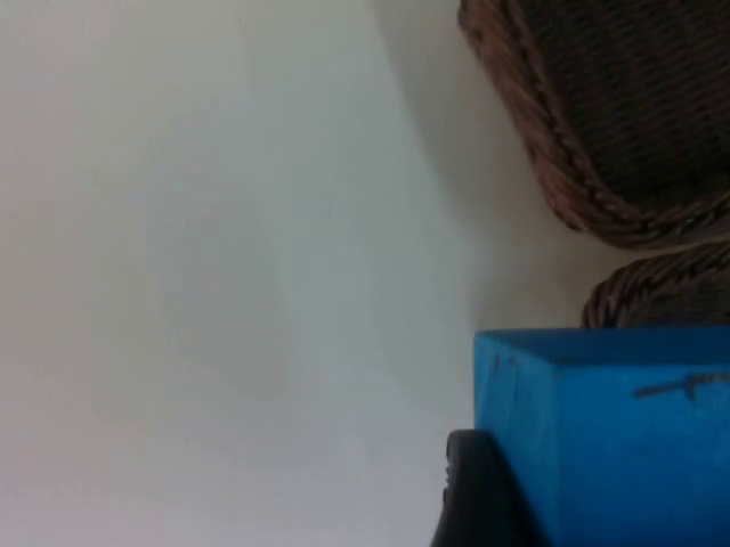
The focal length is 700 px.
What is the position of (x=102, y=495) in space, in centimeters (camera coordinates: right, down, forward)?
(-10.7, 8.4, 28.2)

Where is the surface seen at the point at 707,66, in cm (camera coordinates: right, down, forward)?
(17.4, -11.3, 36.4)

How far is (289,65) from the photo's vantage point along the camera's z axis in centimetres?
34.4

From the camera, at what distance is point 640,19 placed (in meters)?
0.36

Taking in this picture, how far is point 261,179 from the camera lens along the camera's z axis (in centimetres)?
32.7

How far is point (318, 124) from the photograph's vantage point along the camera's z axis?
1.113 feet

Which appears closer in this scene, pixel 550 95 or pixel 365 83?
pixel 550 95

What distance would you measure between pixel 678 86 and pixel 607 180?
0.228 ft

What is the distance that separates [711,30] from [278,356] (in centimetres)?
28.3

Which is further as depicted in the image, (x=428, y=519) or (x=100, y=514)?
(x=428, y=519)

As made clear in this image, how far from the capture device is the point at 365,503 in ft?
0.98

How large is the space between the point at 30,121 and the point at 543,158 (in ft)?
0.74

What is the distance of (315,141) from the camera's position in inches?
13.26

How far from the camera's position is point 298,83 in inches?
13.49

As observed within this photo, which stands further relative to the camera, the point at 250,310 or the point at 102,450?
the point at 250,310

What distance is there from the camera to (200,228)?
12.45 inches

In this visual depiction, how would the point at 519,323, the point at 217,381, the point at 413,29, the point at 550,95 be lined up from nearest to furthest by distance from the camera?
the point at 550,95 → the point at 217,381 → the point at 519,323 → the point at 413,29

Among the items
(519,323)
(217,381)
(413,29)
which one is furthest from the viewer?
(413,29)

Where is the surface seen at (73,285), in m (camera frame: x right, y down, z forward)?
(-0.126, 0.000, 0.300)

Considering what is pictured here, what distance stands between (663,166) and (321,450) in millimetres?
212

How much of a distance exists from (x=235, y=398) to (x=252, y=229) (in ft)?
0.25

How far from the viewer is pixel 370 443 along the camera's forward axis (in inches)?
12.02

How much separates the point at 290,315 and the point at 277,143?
84 millimetres
